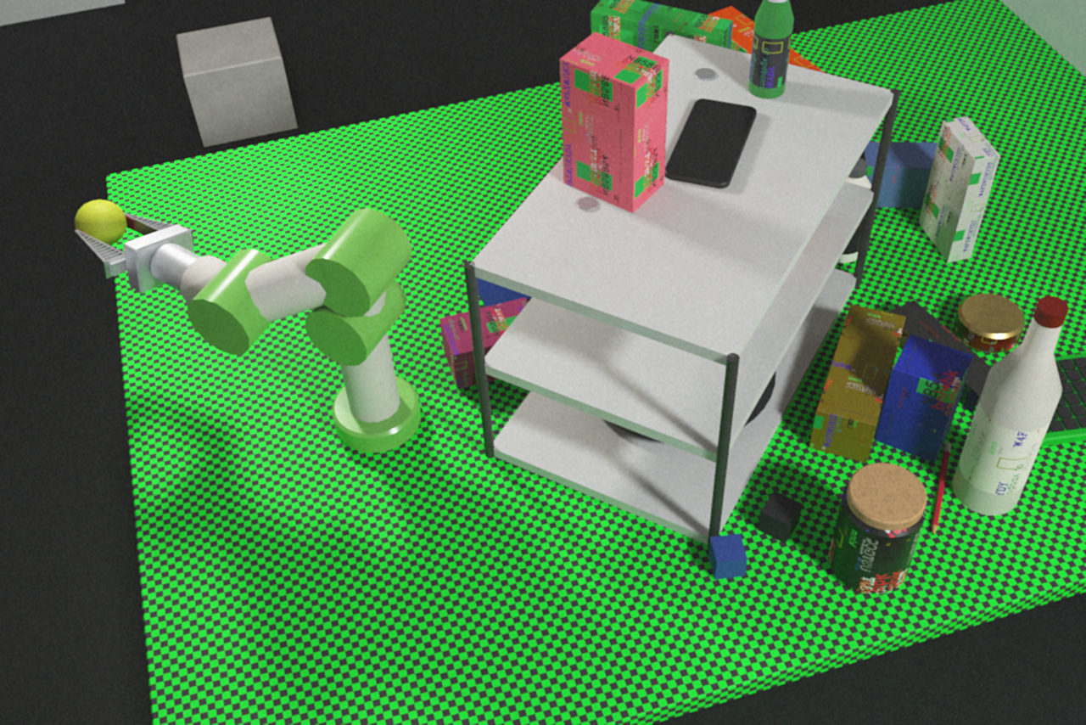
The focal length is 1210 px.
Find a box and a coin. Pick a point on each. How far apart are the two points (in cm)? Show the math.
Box: at (922, 397), depth ≈ 140.5 cm
Coin: at (587, 204), depth ≈ 133.2 cm
Offset in the image plane ≈ 44.7 cm
Depth offset = 140.5 - 133.2 = 7.3 cm
Total distance = sqrt(offset in the image plane^2 + depth offset^2) = sqrt(44.7^2 + 7.3^2) = 45.3 cm
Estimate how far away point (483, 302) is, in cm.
169.0
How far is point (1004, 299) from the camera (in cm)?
160.6
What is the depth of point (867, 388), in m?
1.459
